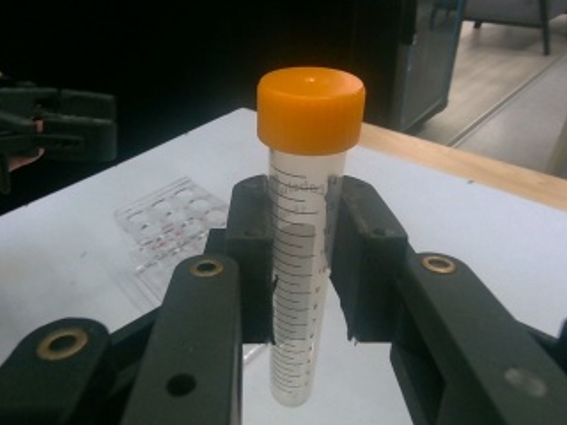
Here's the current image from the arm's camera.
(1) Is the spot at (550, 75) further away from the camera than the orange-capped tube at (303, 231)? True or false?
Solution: true
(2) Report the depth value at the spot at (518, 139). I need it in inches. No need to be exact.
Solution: The camera is 77 inches from the spot at (518, 139).
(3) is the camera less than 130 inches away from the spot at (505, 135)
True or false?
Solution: true
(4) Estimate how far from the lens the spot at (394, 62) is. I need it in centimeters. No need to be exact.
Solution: Looks like 150 centimeters.
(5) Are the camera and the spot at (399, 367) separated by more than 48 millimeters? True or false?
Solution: true
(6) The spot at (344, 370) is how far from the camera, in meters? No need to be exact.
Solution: Maybe 0.28 meters.
